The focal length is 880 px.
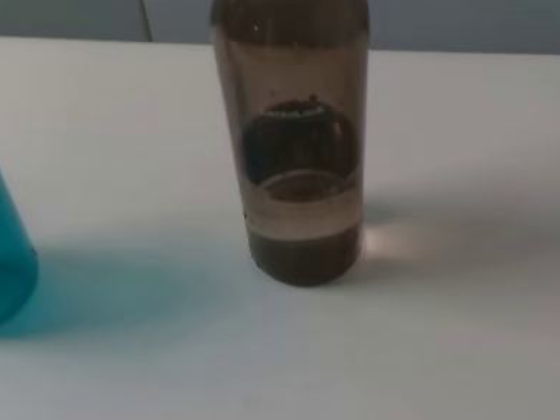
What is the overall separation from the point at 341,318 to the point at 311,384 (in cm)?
4.2

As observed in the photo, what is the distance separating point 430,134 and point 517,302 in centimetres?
12.5

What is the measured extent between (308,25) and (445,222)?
191 millimetres

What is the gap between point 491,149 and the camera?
527mm

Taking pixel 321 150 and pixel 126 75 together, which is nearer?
pixel 321 150

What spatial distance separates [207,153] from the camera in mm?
539

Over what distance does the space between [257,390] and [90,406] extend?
83 mm

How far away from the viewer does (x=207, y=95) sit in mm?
573

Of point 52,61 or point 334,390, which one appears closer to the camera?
point 334,390

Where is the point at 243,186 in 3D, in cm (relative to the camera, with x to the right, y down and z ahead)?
(-1.8, -1.1, 42.7)

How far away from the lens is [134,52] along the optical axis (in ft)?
1.977

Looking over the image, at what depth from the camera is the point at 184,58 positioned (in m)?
0.597

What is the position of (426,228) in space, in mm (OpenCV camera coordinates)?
(81, 10, 490)

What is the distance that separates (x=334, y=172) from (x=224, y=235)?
114 millimetres

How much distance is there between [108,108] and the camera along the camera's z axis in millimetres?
567

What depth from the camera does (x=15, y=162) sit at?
1.771ft

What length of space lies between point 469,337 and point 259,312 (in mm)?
108

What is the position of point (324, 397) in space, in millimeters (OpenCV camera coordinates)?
(21, 91, 427)

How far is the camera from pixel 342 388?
430mm

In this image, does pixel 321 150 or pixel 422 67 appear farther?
pixel 422 67

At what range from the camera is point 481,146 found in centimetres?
52.8
